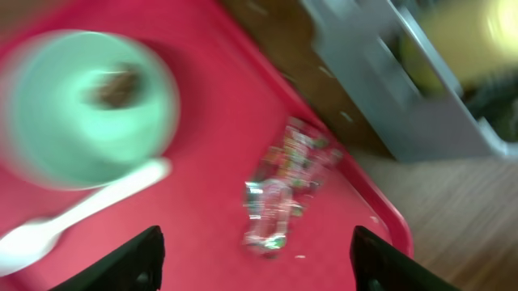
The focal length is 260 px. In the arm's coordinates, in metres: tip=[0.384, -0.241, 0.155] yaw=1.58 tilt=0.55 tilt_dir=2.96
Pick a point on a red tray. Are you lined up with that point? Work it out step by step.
Red tray: pixel (239, 100)
Where the gripper would land: (238, 195)
Offset right in the picture ≈ 0.000 m
Offset up in the picture ≈ 0.092 m
Picture right, in the arm's axes = (cos(yaw), sin(yaw)) = (cos(1.58), sin(1.58)) = (-0.009, 1.000)
Picture up, in the arm's axes = (-sin(yaw), cos(yaw)) = (-1.000, -0.009)
Move = offset right × picture right + offset up × picture up = 0.000 × (-0.009, 1.000) + 0.092 × (-1.000, -0.009) = (-0.092, -0.001) m
Target = tip + move = (0.384, -0.241) + (-0.092, -0.001) = (0.292, -0.242) m
Distance to move = √((-0.092)² + (-0.001)²) = 0.092 m
Lined up (within 0.02 m)? 0.092 ≥ 0.02, so no
